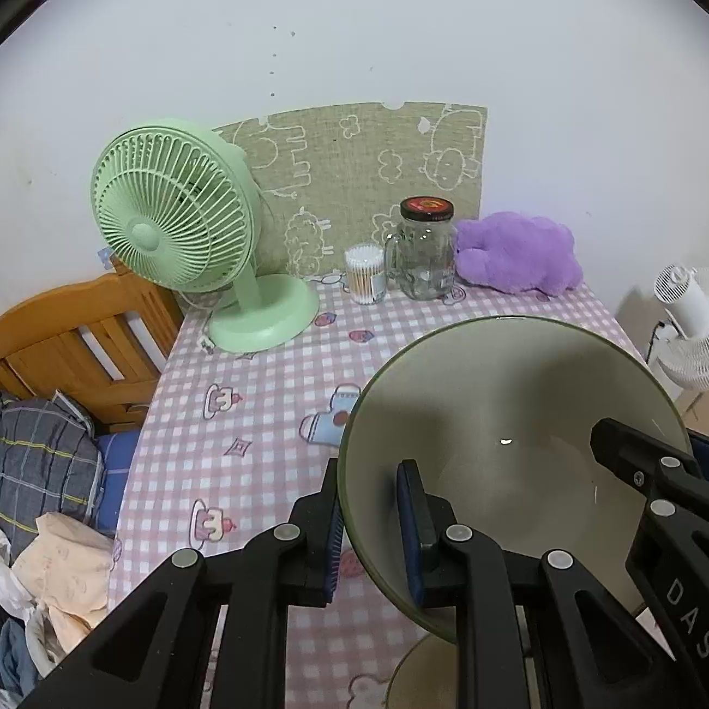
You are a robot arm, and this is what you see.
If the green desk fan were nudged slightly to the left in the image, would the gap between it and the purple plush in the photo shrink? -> no
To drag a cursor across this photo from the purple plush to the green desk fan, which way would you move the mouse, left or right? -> left
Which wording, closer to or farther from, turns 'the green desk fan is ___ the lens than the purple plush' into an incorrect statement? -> farther from
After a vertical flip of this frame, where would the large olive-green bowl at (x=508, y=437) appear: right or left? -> right
